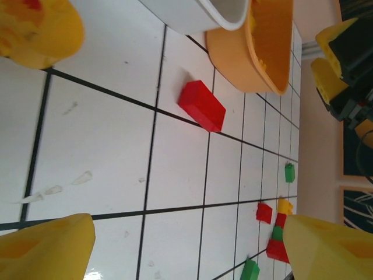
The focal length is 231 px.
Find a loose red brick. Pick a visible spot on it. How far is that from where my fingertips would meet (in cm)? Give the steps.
Where the fingertips would meet: pixel (188, 225), depth: about 9.4 cm
Loose red brick: pixel (201, 106), depth: about 25.1 cm
Ahead = object depth - fingertip depth = 25.1 - 9.4 = 15.7 cm
Right of the fingertips: about 1.6 cm
Down from the fingertips: about -7.2 cm
Total distance = sqrt(ahead^2 + right^2 + down^2) = sqrt(15.7^2 + 1.6^2 + (-7.2)^2) = 17.3 cm
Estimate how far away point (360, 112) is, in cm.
25.5
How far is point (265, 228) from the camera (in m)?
0.467
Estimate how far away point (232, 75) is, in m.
0.317
